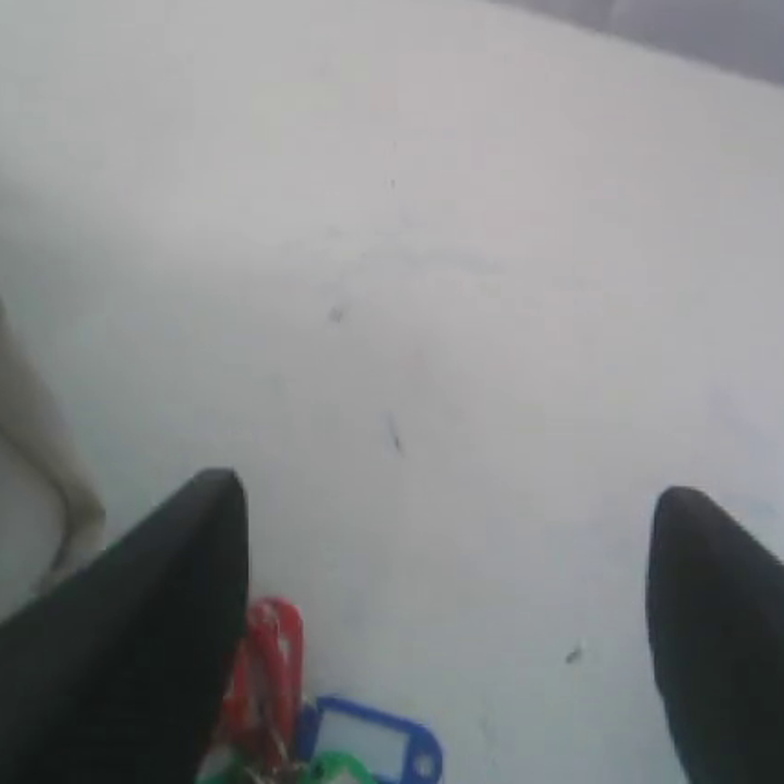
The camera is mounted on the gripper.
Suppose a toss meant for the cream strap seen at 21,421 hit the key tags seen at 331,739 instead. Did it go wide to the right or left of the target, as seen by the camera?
Right
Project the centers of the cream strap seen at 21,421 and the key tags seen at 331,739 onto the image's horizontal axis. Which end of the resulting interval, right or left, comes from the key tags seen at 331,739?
Right
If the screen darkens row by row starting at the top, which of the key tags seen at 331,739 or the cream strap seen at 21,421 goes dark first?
The cream strap
